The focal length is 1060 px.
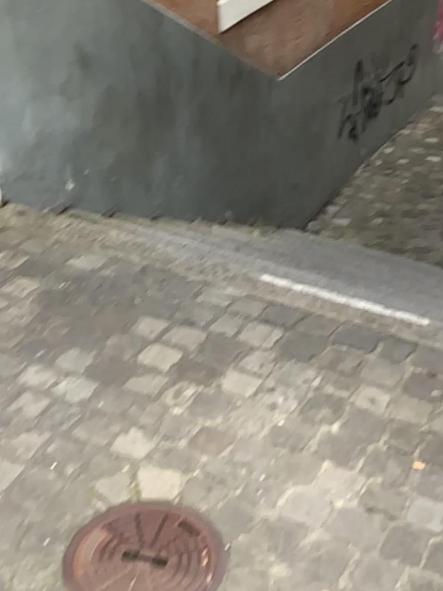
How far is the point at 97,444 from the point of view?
7.78ft

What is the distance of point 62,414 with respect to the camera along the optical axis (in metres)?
2.46

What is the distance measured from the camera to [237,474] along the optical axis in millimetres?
2286

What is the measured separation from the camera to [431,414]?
2.47m

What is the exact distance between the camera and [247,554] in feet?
6.86

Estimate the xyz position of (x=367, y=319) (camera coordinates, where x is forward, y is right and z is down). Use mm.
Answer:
(2819, 384, 61)

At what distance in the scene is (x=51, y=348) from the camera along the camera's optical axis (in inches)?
106

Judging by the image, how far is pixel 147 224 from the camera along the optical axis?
11.5ft

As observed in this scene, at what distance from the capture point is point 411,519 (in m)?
2.17

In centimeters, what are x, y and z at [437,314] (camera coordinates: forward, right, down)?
(358, 72, 6)

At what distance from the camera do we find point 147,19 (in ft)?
12.9

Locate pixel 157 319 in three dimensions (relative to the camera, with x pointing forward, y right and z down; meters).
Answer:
(2.82, -0.17, 0.06)
